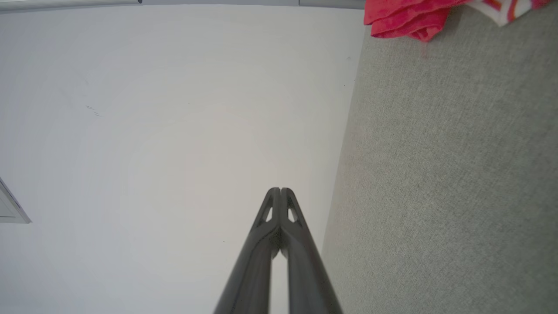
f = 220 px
Euclidean distance the surface at (x=271, y=182) to the surface at (x=229, y=120)	7.4 inches
depth to the surface at (x=229, y=120)	20.0 inches
the surface at (x=494, y=287)-the surface at (x=174, y=117) closer to camera	the surface at (x=494, y=287)
camera range to the surface at (x=170, y=175)	21.1 inches
measured depth of the surface at (x=271, y=182)	22.0 inches
measured distance the surface at (x=170, y=175) to the surface at (x=174, y=117)	5.7 inches
